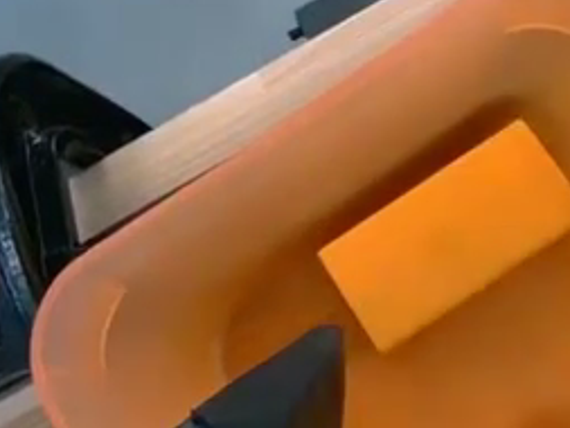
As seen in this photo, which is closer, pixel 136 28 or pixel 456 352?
pixel 456 352

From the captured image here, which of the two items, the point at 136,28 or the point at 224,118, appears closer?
the point at 224,118

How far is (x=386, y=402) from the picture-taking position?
0.184m

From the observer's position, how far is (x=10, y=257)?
178 millimetres

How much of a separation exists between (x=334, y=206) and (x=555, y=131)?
5.9cm

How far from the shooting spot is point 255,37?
3.759 feet

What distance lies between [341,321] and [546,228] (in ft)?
0.190

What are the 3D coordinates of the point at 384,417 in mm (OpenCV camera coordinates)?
(26, 52, 183)

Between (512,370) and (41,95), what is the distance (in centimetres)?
14.0

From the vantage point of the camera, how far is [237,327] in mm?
197

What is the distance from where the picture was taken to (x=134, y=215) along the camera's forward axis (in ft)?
0.692

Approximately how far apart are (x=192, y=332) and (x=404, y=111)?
0.260 ft

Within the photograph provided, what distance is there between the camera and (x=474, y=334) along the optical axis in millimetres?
180

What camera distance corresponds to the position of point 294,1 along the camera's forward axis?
1137 millimetres

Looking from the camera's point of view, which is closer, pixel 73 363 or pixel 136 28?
pixel 73 363

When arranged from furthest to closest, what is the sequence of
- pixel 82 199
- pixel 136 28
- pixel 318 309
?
pixel 136 28 > pixel 82 199 > pixel 318 309

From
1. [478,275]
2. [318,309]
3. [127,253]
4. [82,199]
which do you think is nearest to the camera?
[127,253]

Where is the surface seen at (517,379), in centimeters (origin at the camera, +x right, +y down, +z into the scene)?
(5.8, 4.2, 17.6)

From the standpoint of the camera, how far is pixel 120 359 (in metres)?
0.163

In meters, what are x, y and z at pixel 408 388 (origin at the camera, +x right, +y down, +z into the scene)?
(0.032, 0.045, 0.183)

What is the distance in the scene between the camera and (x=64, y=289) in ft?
0.458

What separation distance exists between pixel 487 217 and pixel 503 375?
0.134 ft

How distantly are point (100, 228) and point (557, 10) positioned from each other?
0.133 m
